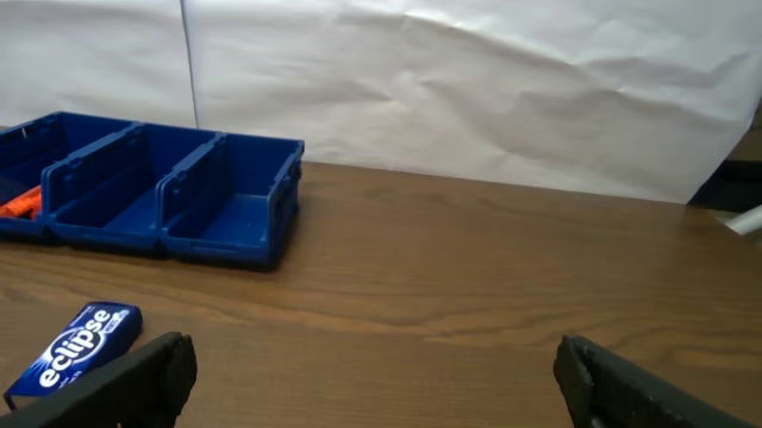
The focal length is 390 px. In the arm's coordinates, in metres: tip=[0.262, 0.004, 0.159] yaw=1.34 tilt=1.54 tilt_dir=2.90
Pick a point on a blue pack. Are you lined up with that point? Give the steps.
Blue pack: pixel (73, 348)
Spot straight below the gripper: below the picture
Offset right in the picture ≈ -0.184 m
Offset up in the picture ≈ 0.098 m
Picture right, in the arm's axes = (cos(yaw), sin(yaw)) = (cos(1.34), sin(1.34)) = (0.229, 0.973)
Picture up, in the arm's axes = (-sin(yaw), cos(yaw)) = (-0.973, 0.229)
Move = offset right × picture right + offset up × picture up = -0.184 × (0.229, 0.973) + 0.098 × (-0.973, 0.229) = (-0.137, -0.157) m
Target = tip + move = (0.262, 0.004) + (-0.137, -0.157) = (0.125, -0.153) m
Length of the move = √((-0.137)² + (-0.157)²) = 0.208 m
Lined up (within 0.02 m)? 0.208 ≥ 0.02, so no
